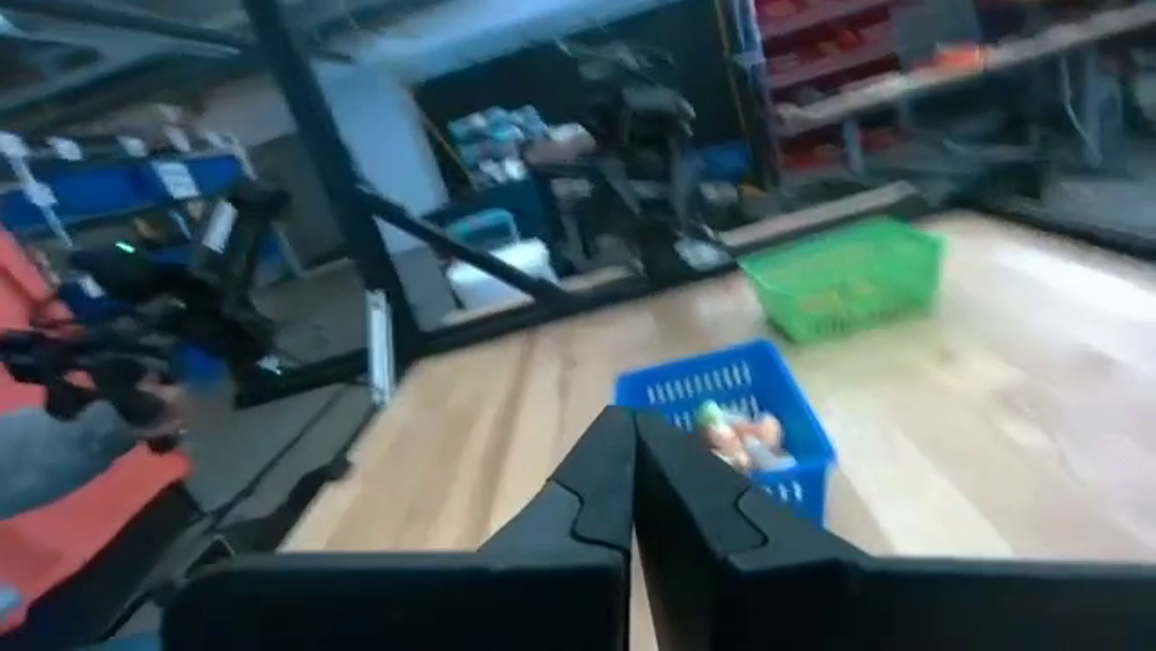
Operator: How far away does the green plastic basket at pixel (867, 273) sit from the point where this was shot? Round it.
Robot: 48 cm from the camera.
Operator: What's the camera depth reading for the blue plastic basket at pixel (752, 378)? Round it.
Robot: It's 42 cm away.
